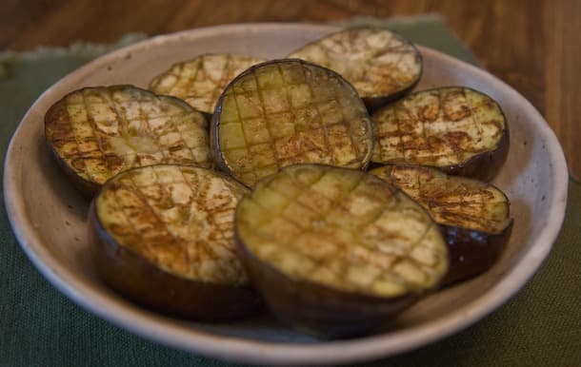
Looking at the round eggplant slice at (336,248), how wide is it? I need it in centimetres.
8.5 centimetres

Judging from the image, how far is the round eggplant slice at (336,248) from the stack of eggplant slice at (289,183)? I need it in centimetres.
4.0 centimetres

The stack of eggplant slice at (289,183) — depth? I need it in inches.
15.6 inches

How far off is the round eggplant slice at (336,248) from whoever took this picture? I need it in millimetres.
372 millimetres

